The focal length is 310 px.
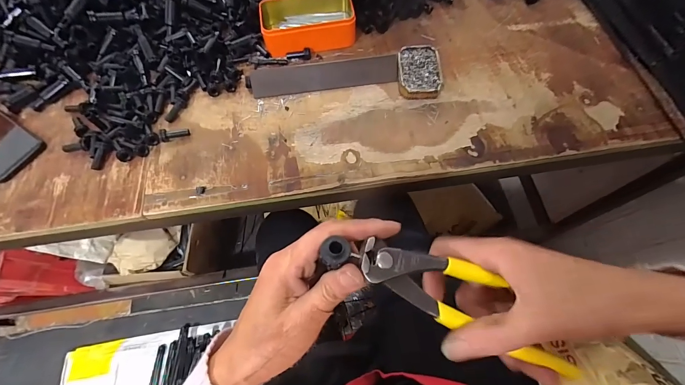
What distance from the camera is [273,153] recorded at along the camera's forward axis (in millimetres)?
435

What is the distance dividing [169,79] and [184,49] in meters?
0.055

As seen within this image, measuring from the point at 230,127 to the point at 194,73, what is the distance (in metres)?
0.111

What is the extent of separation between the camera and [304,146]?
17.29 inches

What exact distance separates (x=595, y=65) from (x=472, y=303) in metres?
0.466

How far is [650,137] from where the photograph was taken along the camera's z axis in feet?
1.386

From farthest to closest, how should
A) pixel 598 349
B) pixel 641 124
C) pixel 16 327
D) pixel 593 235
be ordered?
pixel 16 327 > pixel 593 235 > pixel 598 349 > pixel 641 124

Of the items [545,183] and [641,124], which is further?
[545,183]

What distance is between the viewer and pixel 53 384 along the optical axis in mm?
979

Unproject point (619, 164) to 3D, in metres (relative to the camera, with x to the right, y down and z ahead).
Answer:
(0.580, -0.058, 0.658)

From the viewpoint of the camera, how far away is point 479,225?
105.9 centimetres

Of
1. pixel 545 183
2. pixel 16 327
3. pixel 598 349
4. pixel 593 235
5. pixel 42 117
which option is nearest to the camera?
pixel 42 117

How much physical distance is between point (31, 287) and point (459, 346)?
96.5 cm

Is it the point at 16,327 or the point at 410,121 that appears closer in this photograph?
the point at 410,121

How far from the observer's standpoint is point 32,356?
0.987 metres

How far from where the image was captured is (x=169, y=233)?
89.6 centimetres

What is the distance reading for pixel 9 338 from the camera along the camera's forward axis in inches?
38.86

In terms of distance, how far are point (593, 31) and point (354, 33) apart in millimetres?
377

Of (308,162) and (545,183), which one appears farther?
(545,183)

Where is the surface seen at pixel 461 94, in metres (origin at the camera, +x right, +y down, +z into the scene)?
(0.176, -0.144, 0.465)

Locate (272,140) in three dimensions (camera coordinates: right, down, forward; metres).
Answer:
(-0.099, -0.073, 0.443)

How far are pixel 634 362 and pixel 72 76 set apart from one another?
44.30 inches

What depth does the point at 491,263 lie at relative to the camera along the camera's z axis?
214 mm
